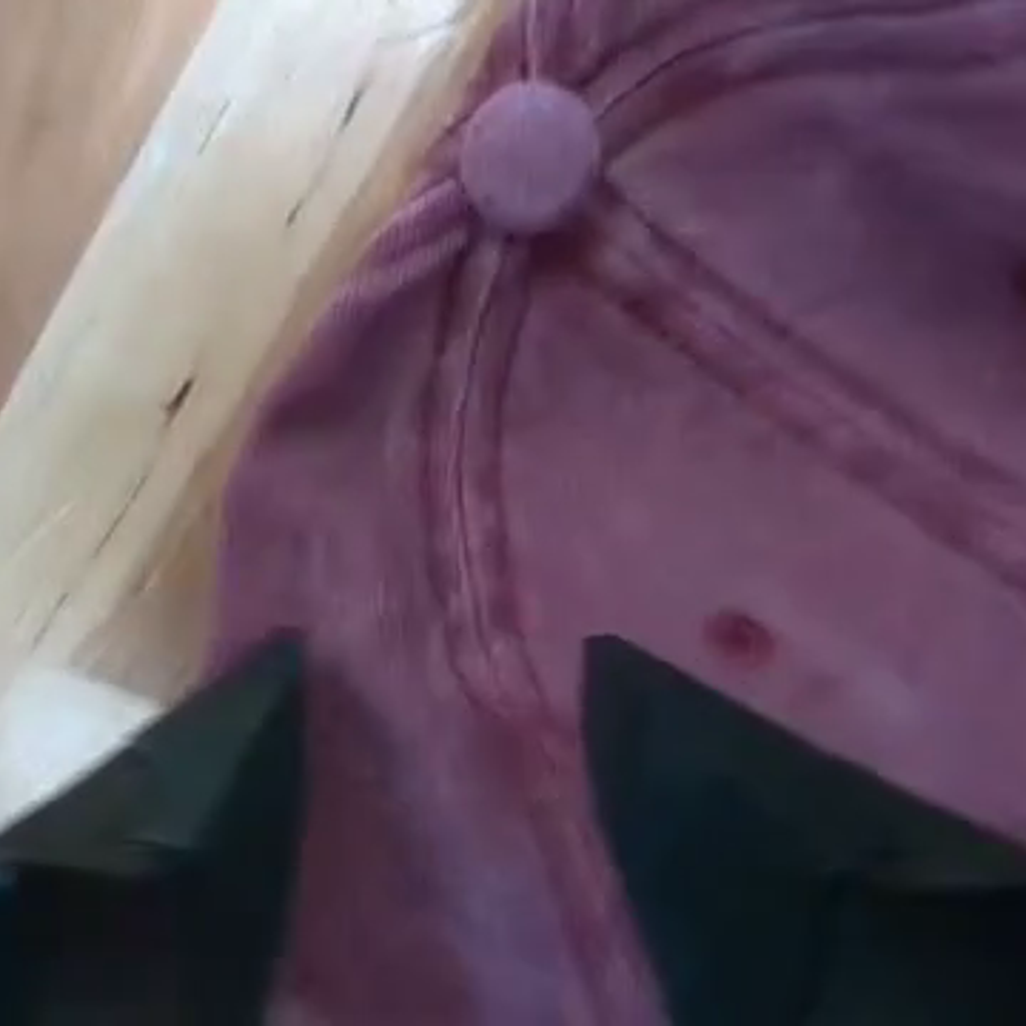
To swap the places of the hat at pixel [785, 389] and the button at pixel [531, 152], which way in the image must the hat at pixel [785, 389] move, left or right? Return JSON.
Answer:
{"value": "left"}
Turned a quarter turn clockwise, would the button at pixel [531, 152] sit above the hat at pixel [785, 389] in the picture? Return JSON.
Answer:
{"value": "yes"}
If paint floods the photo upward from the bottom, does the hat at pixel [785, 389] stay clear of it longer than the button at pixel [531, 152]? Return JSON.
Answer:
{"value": "no"}
